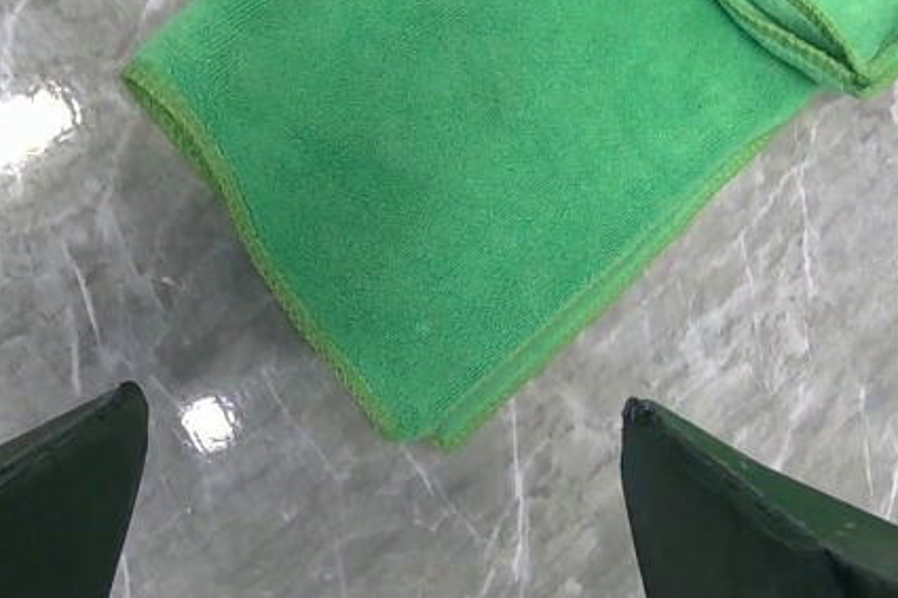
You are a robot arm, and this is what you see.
Q1. Where does the green towel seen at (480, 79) sit, left or right, with respect to the gripper?
A1. right

